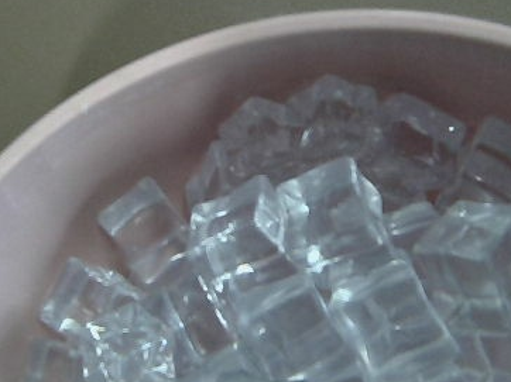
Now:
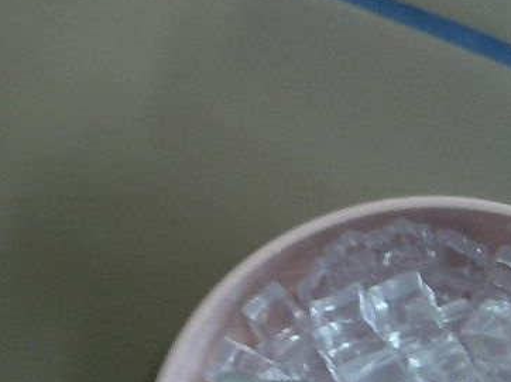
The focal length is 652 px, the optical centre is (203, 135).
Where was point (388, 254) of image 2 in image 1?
[308, 131]
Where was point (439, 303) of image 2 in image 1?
[387, 209]
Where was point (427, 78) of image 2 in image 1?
out of view
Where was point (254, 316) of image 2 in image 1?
[117, 229]
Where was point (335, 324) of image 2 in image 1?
[226, 238]
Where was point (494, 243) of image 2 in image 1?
[476, 115]
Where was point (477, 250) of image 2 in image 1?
[449, 128]
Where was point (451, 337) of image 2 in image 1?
[397, 257]
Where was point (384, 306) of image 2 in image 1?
[304, 211]
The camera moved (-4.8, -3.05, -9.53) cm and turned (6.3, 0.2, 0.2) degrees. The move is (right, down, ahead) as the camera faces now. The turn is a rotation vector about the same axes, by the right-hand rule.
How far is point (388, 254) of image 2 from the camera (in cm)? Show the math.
Match in image 1: (308, 131)
Lens distortion: small
Corrected for the turn = (308, 131) rotated by (-6.3, -0.2, -0.2) degrees = (306, 203)
Shift in x = 306 - 388 = -82 px
Pixels from centre = 306 - 203 = 103 px
Depth = (focal length · move right - pixels from centre · move ahead) / shift = (652 · (-4.8) - 103 · (-9.53)) / (-82) = (-3129.6 - (-981.59)) / (-82) = -2148.01 / (-82) = 26.2 cm
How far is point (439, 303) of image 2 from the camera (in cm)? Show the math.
Match in image 1: (387, 209)
Lens distortion: small
Corrected for the turn = (387, 209) rotated by (-6.3, -0.2, -0.2) degrees = (388, 282)
Shift in x = 388 - 439 = -51 px
Pixels from centre = 388 - 203 = 185 px
Depth = (focal length · move right - pixels from centre · move ahead) / shift = (652 · (-4.8) - 185 · (-9.53)) / (-51) = (-3129.6 - (-1763.05)) / (-51) = -1366.55 / (-51) = 26.8 cm
